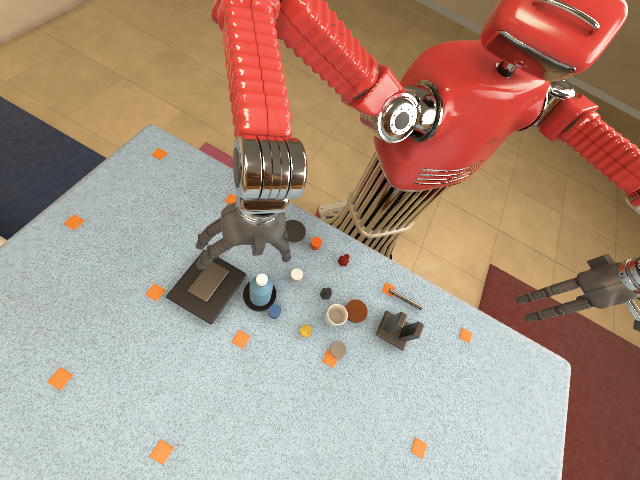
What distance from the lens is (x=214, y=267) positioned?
2.672ft

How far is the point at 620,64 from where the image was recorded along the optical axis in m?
2.953

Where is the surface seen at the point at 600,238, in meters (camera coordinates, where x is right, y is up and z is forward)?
(2.109, 0.011, 2.280)

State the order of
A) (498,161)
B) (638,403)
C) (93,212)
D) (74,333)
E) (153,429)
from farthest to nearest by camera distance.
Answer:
(498,161), (638,403), (93,212), (74,333), (153,429)

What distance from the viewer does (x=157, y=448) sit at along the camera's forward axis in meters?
0.663

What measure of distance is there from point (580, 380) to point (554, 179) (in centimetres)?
152.9

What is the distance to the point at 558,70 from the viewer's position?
1.719 feet

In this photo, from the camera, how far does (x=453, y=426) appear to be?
80.6cm

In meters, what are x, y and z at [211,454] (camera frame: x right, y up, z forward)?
(-0.243, -0.481, 0.680)

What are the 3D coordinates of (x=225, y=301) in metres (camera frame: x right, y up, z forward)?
(-0.249, -0.162, 0.799)

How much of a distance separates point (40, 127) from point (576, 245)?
3.563 meters

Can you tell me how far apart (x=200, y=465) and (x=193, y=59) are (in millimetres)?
2473

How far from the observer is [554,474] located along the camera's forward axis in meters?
0.806

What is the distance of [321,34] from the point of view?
48.9 centimetres

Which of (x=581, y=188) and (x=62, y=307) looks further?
(x=581, y=188)

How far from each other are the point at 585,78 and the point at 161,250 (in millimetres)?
4309

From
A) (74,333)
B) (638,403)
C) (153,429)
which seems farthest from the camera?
(638,403)

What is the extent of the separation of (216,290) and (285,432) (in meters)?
0.386

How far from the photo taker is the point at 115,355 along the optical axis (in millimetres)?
722

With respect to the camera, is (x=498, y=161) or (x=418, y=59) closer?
(x=418, y=59)

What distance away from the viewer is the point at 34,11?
6.569 ft

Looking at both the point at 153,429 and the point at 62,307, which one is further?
the point at 62,307

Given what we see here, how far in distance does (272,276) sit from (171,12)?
103.06 inches
